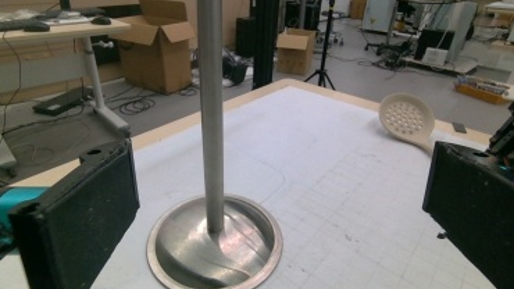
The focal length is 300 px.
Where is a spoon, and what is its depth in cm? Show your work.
Position in the image: (406, 117)
Edges: (400, 139), (419, 99)
Apparent span = √((419 − 400)² + (139 − 99)²) = 44 px
Real span ≈ 8.7 cm
Distance from the camera = focal length × real span ÷ apparent span = 300 × 8.7 ÷ 44 = 59.3 cm
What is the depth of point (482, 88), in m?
2.552
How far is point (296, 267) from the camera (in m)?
0.313
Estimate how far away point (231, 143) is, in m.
0.526
